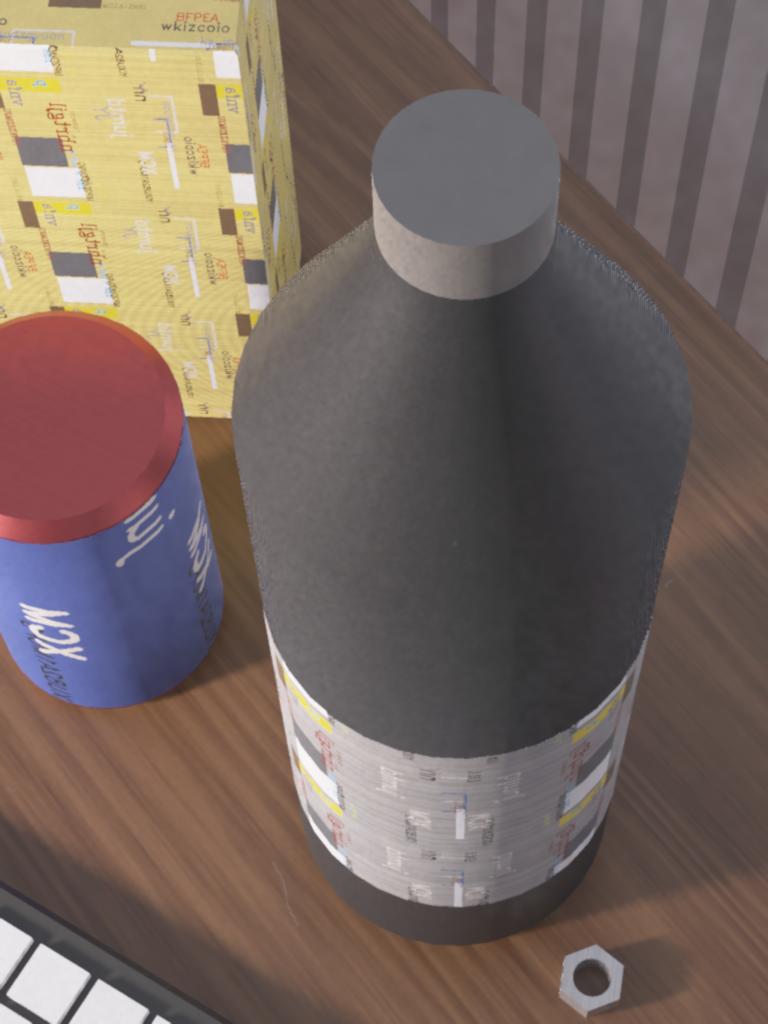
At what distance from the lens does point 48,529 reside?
0.53 m

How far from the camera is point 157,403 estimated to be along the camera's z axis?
0.55 m

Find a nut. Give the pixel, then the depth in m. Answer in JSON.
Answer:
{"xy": [599, 962], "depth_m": 0.598}

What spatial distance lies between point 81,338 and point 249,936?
17.6 centimetres

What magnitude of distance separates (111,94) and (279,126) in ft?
0.31

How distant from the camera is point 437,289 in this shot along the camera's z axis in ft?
1.16

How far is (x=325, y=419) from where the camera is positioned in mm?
387

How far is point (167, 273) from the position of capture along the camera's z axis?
0.61 m

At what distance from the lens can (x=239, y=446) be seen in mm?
413

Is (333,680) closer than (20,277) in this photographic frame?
Yes

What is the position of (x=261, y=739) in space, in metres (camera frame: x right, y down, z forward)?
(-0.036, 0.066, 0.635)

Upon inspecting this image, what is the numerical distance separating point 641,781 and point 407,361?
28.6cm

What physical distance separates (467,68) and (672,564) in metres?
0.19

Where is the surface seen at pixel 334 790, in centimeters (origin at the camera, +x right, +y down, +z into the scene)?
(-1.2, 6.6, 52.3)

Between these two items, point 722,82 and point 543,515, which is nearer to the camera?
point 543,515

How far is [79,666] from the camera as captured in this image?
60.7 centimetres

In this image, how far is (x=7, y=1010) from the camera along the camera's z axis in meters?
0.59

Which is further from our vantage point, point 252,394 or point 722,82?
point 722,82
